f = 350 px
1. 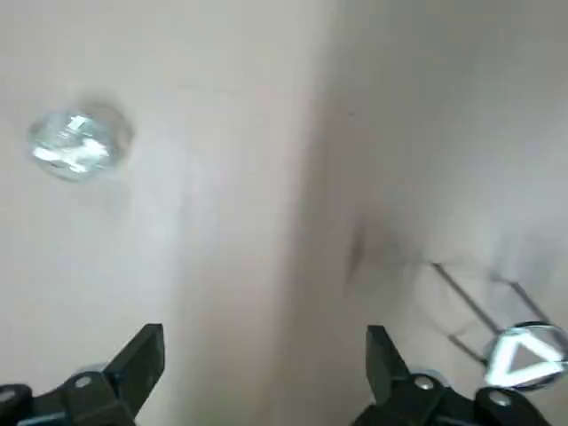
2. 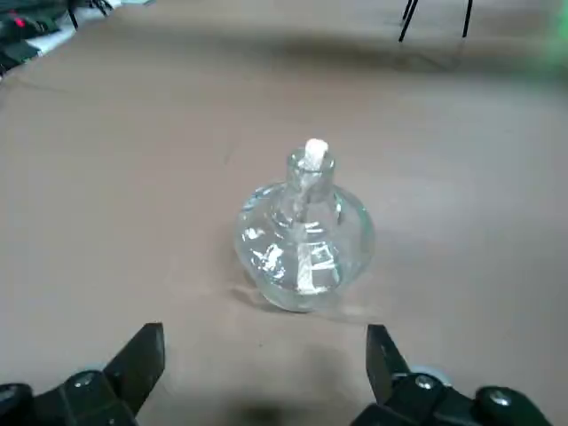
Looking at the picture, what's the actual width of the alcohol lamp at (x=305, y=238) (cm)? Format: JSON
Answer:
{"estimate_cm": 7.8}
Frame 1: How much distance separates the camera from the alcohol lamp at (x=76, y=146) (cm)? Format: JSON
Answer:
{"estimate_cm": 40.3}
